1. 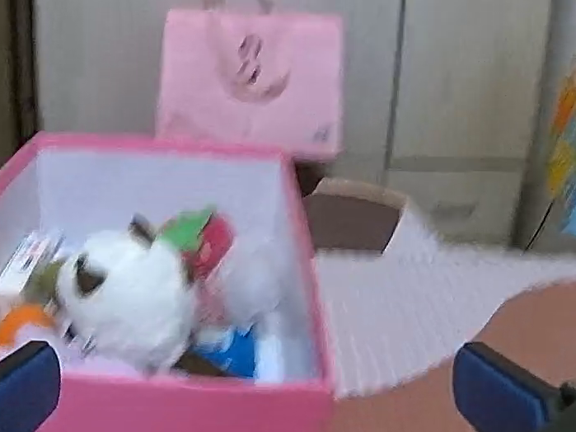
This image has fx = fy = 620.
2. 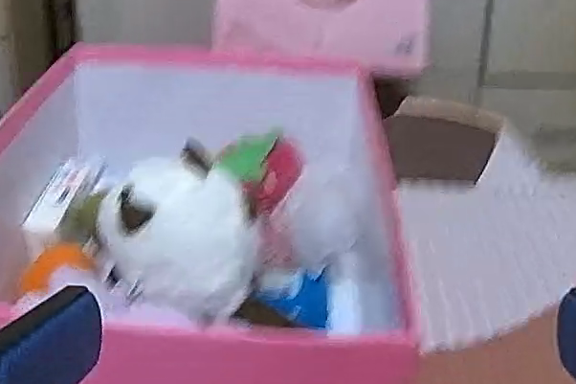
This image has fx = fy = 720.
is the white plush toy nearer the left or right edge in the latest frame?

left

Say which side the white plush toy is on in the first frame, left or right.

left

